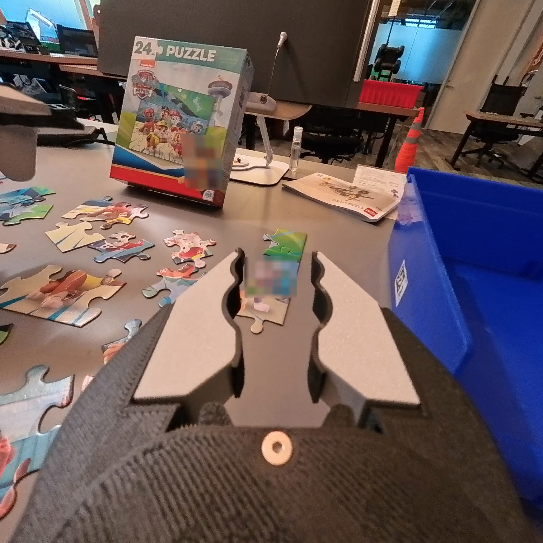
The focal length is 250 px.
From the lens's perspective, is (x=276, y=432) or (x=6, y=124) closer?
(x=276, y=432)

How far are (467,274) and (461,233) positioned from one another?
0.054 metres

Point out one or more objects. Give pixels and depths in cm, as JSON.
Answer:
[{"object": "puzzle box", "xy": [183, 118], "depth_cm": 37.3}, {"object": "blue bin", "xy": [484, 299], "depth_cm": 27.5}, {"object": "booklet", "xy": [342, 199], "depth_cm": 45.2}]

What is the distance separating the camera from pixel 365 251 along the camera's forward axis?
1.104 feet

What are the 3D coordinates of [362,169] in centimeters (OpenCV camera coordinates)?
(23.5, -26.0, 63.5)

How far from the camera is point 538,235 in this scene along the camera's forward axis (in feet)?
0.953

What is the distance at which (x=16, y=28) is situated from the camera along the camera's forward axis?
1979 millimetres

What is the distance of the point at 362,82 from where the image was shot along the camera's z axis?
0.361 meters

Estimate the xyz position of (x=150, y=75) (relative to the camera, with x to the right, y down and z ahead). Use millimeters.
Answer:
(-179, -291, 382)

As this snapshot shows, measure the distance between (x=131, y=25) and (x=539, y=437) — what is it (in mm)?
720

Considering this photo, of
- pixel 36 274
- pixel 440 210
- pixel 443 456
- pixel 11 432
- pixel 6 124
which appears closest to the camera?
pixel 443 456

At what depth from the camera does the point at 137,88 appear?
38.8 cm

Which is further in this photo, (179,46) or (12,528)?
(179,46)

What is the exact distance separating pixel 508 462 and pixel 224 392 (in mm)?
139

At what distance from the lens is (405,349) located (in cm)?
7.4

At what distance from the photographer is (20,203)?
0.364 m

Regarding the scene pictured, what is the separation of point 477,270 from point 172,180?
1.453 ft

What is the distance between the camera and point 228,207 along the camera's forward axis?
0.409 metres
